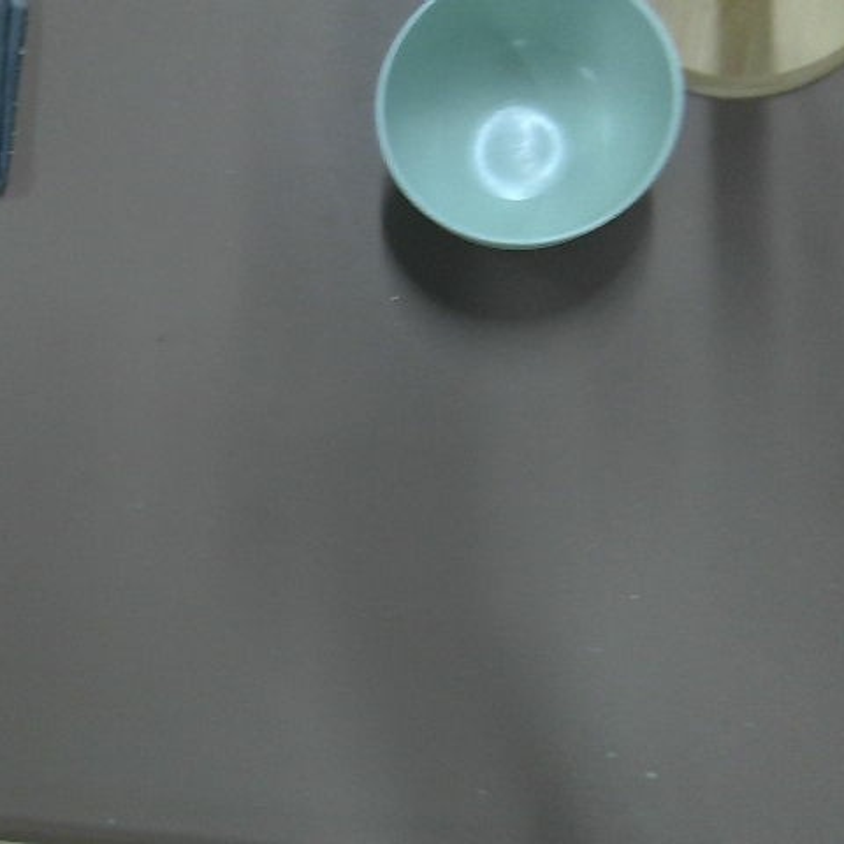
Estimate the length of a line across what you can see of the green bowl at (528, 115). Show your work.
True size ≈ 13.4 cm
Opposite edges: (377, 123), (679, 123)
Apparent size = 679 - 377 = 302 px
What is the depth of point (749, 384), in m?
0.392
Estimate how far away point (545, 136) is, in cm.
41.3
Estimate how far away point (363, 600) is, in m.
0.419
